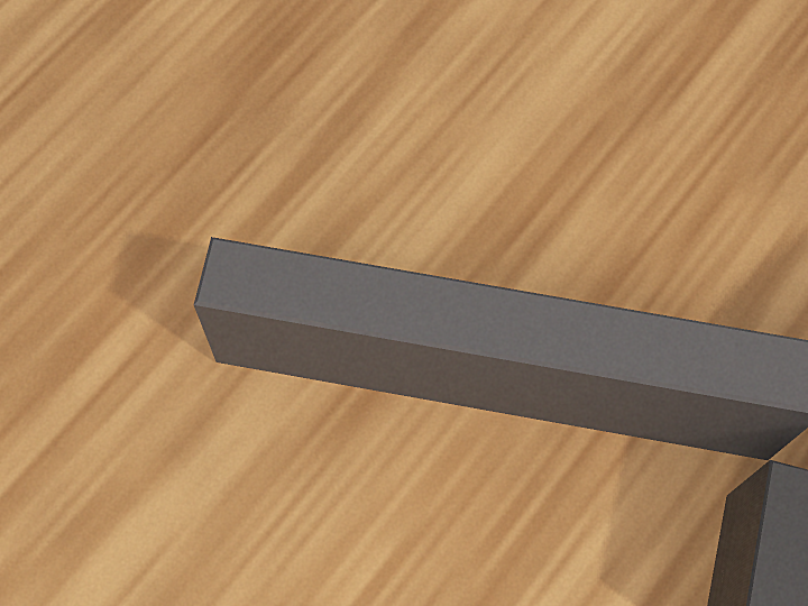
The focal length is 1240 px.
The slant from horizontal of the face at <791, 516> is 0°.
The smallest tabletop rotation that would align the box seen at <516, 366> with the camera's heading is 82°.
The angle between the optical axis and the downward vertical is 21°.
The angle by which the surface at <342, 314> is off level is 0°.
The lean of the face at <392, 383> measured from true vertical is 0°.
